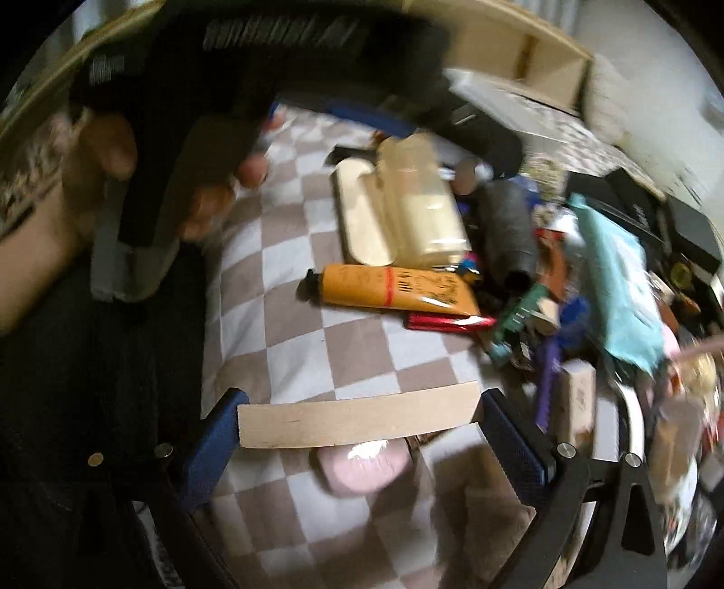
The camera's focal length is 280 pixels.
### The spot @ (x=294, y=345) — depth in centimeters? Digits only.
19.9

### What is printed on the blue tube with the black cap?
The tube with the black cap is orange-yellow, not blue, and its print is too blurry to read.

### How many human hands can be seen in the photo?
Just one hand.

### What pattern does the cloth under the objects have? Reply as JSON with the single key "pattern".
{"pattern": "checkered"}

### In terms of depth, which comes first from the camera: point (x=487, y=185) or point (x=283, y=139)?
point (x=487, y=185)

